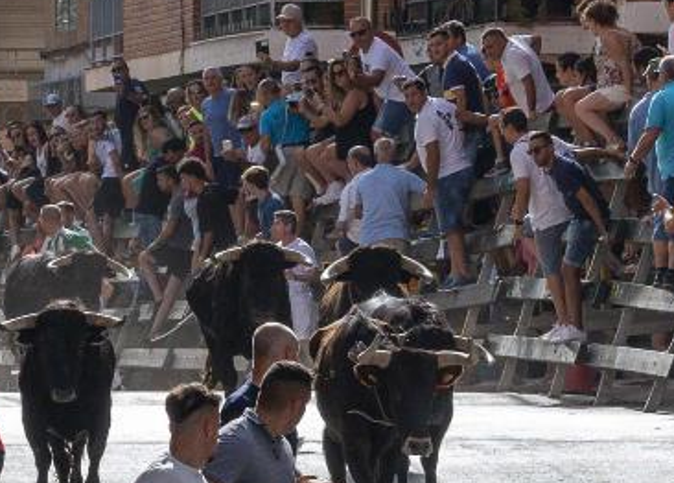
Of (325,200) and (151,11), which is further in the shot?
(151,11)

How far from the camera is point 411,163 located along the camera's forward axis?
2580 centimetres

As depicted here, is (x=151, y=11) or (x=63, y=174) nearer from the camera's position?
(x=63, y=174)

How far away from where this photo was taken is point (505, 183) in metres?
25.4

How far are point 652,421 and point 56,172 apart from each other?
16859mm

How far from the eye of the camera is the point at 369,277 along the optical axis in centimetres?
1901

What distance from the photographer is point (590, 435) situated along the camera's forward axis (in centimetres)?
2051

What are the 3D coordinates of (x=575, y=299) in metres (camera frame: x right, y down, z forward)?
(1.83, 0.45, 23.86)

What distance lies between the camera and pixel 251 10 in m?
41.1

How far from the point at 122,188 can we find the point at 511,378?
9032mm

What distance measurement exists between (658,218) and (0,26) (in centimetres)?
4554

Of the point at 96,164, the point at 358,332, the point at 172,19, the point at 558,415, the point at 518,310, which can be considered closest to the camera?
the point at 358,332

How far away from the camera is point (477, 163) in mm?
25667

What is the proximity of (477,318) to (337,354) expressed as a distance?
33.5ft

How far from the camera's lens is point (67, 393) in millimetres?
18245

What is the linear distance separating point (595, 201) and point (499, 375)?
3.73 metres

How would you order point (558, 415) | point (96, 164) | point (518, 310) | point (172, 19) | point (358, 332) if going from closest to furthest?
point (358, 332), point (558, 415), point (518, 310), point (96, 164), point (172, 19)

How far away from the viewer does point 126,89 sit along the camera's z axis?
108ft

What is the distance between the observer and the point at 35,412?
60.4 ft

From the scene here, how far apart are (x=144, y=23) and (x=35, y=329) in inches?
1138

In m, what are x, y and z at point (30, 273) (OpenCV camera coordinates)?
(-2.61, 0.27, 26.32)

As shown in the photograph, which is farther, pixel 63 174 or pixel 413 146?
pixel 63 174

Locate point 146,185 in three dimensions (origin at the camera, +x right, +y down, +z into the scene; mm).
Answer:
(-1928, -568, 31316)
